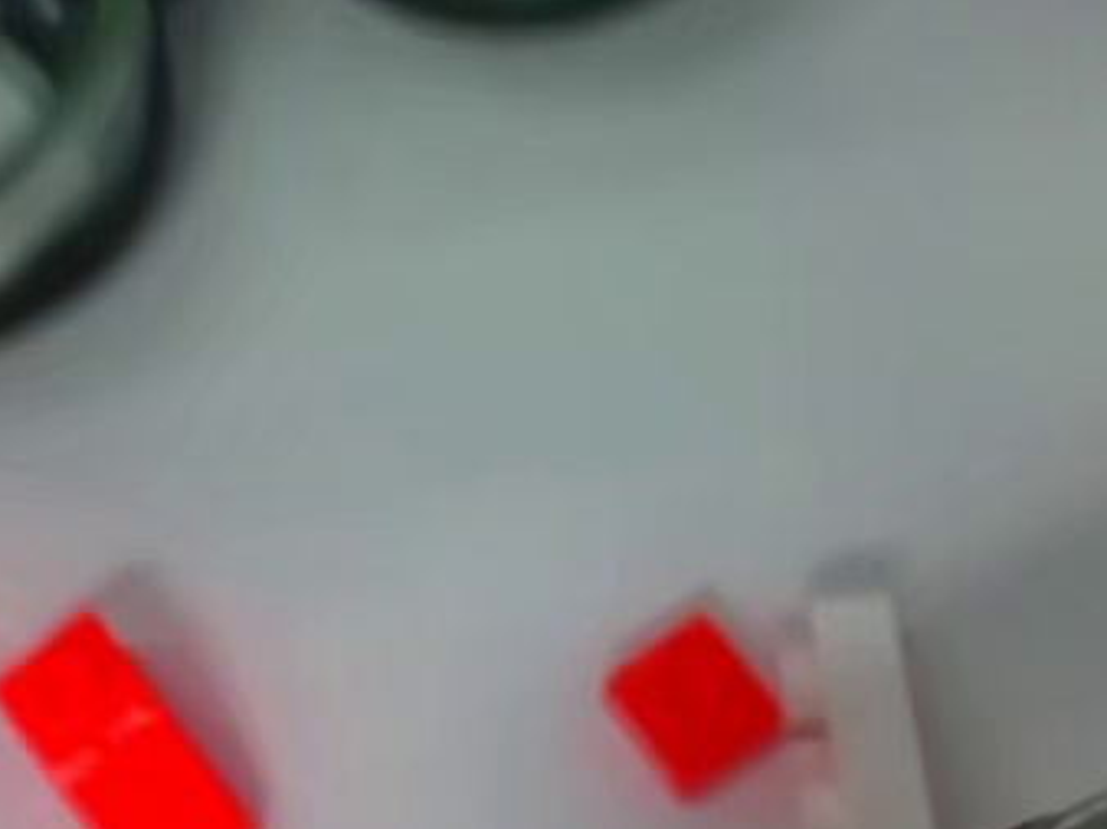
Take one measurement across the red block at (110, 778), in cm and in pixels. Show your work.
Physical span ≈ 1.7 cm
Edge pixels: (72, 807), (182, 726)
Span in pixels = sqrt((182 - 72)^2 + (807 - 726)^2) = 137 px
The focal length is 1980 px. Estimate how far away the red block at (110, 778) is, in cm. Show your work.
Depth = focal length * physical span / span in pixels = 1980 * 1.7 / 137 = 24.6 cm
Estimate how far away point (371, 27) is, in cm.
29.4
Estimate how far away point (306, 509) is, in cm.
26.4
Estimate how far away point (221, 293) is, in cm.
27.9
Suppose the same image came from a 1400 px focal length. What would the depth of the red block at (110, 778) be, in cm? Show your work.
Depth = focal length * physical span / span in pixels = 1400 * 1.7 / 137 = 17.4 cm
